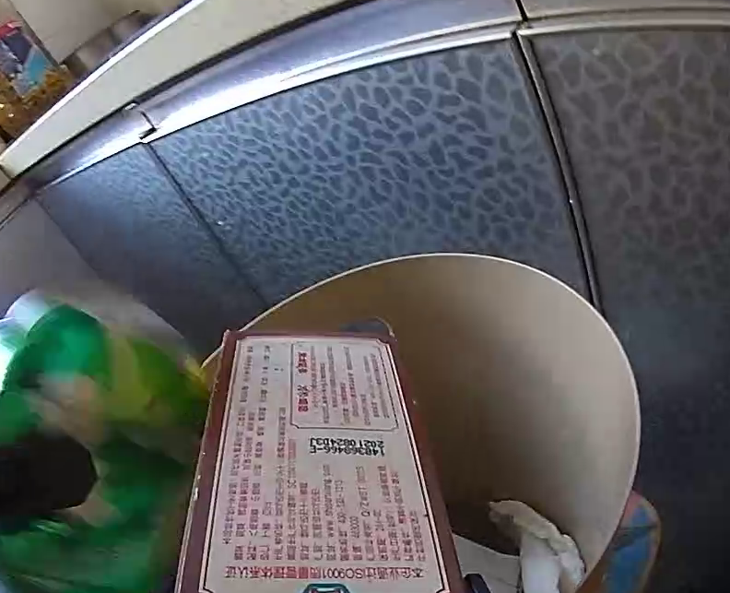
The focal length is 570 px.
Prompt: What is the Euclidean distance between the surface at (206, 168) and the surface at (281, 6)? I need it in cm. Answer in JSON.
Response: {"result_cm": 22}

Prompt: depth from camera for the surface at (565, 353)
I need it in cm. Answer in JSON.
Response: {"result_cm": 22}

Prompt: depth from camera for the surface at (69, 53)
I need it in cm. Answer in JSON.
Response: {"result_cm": 96}

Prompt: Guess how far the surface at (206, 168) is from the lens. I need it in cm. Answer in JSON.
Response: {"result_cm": 48}

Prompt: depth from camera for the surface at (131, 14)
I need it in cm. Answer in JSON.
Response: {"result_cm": 94}

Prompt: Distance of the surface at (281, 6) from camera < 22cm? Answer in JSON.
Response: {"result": false}

